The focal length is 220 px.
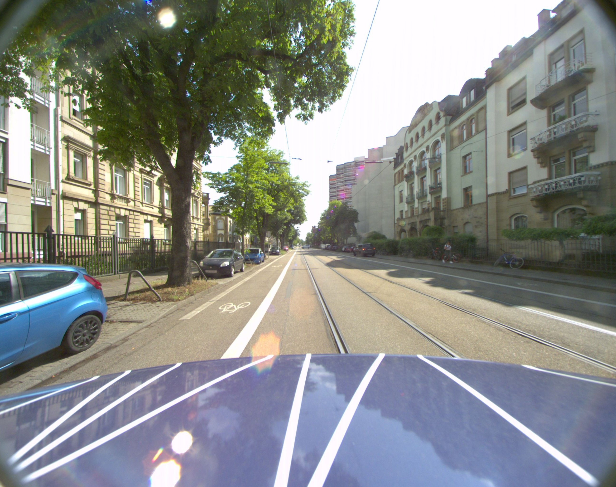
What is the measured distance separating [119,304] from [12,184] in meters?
11.7

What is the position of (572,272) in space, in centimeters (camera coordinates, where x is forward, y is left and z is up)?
(919, -1120, -113)

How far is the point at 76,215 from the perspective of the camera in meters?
14.1

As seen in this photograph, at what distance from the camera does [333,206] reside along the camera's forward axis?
226 feet

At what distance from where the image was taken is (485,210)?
2055 cm

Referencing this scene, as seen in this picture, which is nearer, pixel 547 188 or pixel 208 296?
pixel 208 296

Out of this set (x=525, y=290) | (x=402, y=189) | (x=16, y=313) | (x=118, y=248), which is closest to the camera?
(x=16, y=313)

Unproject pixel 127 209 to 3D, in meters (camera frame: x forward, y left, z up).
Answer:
(17.60, 14.80, 2.95)

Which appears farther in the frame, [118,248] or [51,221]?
[51,221]

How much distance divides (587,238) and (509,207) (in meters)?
8.02

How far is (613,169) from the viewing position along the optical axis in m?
12.0

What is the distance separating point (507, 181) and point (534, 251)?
20.8 feet

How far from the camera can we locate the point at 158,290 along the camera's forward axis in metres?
7.47

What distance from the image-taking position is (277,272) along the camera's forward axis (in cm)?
1366

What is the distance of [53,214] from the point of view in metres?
12.6

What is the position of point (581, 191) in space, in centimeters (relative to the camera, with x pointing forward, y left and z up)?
(1260, -1586, 318)

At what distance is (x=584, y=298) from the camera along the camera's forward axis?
21.3 feet

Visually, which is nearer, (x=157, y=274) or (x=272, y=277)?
(x=272, y=277)

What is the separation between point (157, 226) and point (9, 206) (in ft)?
36.4

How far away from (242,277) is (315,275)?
165 inches

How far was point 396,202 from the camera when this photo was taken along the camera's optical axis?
39.3 m

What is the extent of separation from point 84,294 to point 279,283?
6.54 metres

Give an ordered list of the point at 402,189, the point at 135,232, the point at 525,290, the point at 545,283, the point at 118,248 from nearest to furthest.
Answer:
the point at 525,290 → the point at 545,283 → the point at 118,248 → the point at 135,232 → the point at 402,189
